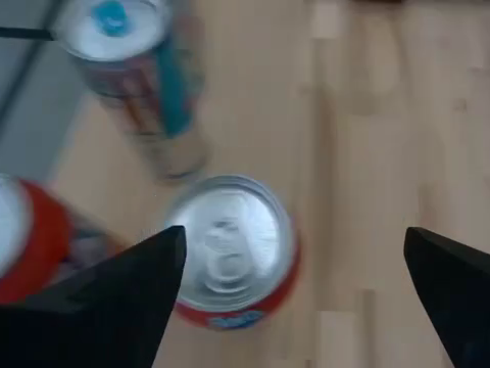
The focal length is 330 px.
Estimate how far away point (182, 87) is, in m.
0.187
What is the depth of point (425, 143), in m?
0.457
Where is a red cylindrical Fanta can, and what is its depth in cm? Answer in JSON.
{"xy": [19, 243], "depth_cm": 13.1}
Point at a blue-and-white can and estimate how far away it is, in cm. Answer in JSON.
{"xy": [114, 34], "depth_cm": 15.4}
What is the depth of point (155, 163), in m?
0.238
